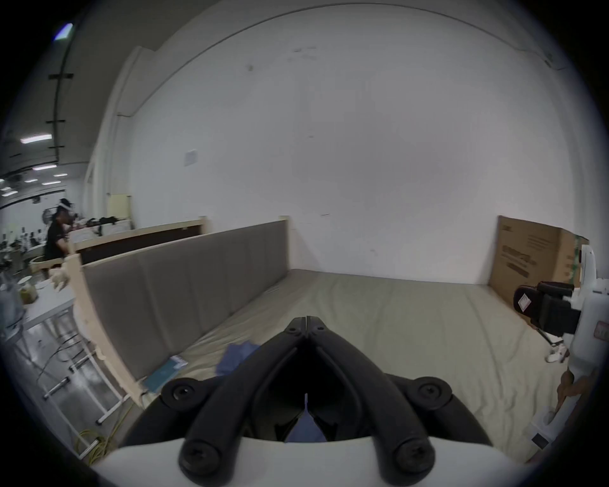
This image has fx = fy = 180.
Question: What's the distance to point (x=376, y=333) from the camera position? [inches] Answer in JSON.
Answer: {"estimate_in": 23.0}

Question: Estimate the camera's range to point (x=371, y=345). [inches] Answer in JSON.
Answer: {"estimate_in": 20.7}

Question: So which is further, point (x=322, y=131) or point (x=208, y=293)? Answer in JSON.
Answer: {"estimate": "point (x=322, y=131)"}

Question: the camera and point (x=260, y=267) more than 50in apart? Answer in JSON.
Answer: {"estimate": false}

